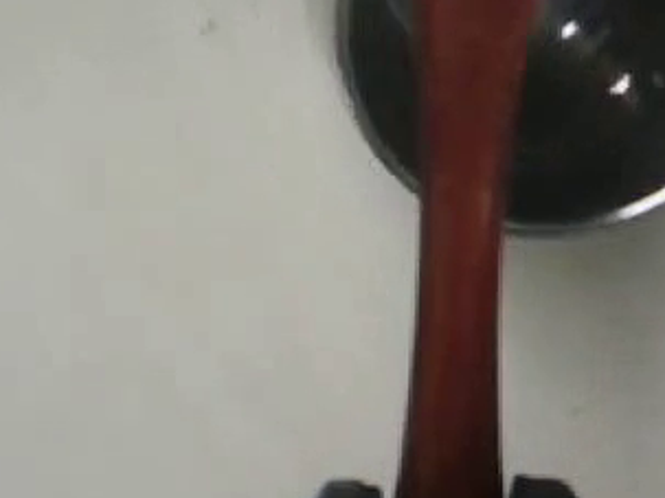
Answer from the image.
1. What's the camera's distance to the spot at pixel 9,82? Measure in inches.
That's 9.1 in.
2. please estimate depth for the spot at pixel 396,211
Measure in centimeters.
24.5 cm or so.
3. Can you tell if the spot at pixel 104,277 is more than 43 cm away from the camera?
No
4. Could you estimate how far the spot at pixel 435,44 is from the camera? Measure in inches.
Estimated at 3.7 in.
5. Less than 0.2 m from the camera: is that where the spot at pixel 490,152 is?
Yes
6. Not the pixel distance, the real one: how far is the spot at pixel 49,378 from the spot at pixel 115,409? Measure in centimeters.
Around 1.6 cm, point to point.
